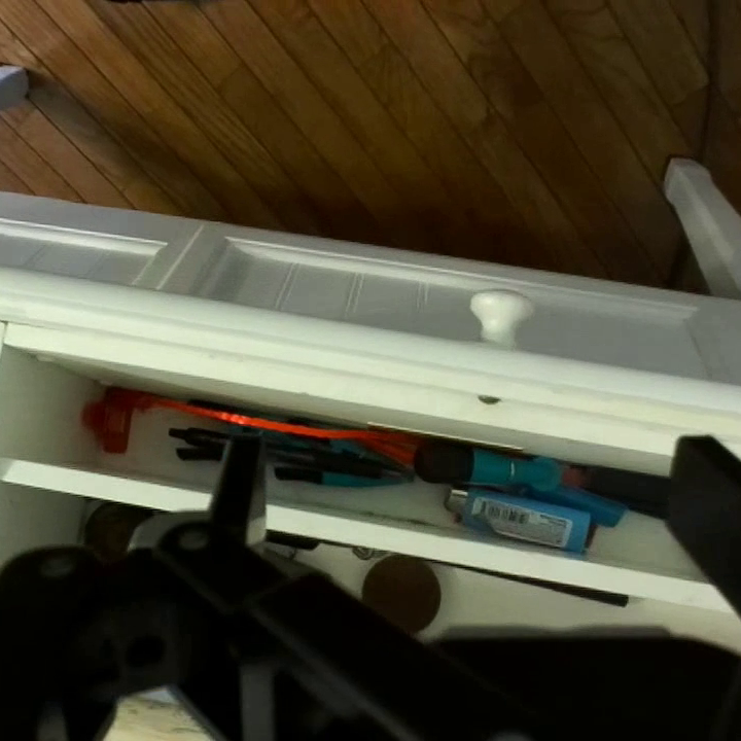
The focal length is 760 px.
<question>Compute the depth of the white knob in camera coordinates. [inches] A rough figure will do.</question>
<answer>approx. 13 inches</answer>
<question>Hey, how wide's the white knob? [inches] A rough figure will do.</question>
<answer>approx. 1 inch</answer>
